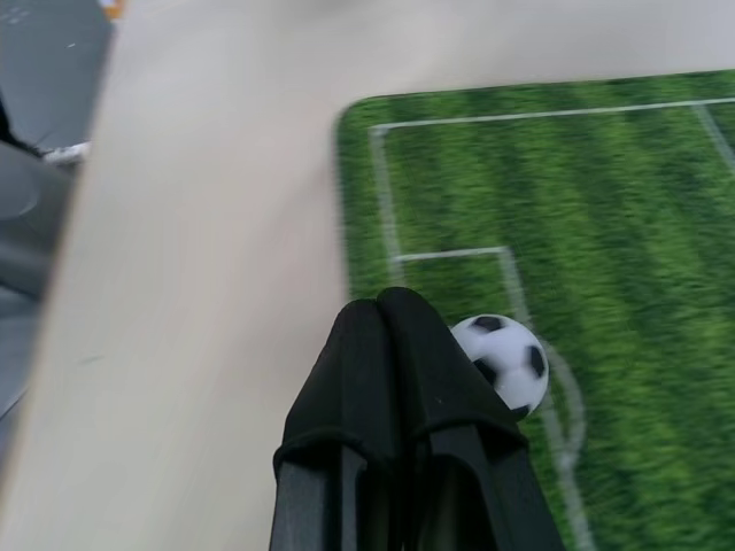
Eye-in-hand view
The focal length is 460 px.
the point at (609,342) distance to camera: 0.111 m
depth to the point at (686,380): 0.105 m
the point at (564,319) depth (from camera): 0.114 m
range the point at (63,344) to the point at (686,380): 0.152 m
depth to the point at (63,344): 0.113 m
